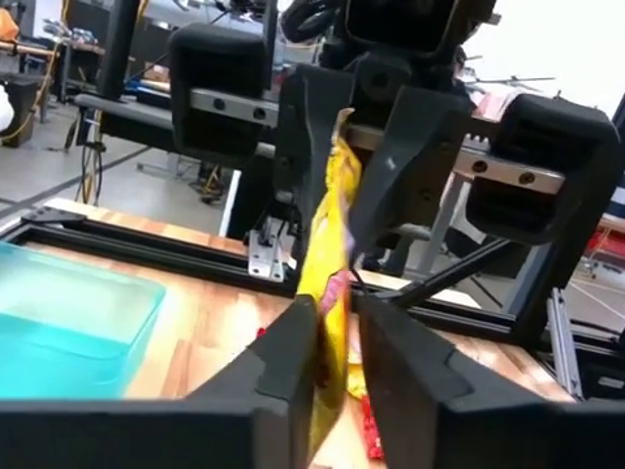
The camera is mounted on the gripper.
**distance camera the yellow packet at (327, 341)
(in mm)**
96

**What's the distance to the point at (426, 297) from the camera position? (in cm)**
61.5

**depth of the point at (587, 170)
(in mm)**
173

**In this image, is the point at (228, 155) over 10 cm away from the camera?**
Yes

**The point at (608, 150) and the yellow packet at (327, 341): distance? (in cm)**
14.5

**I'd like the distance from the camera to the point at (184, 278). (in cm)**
54.8

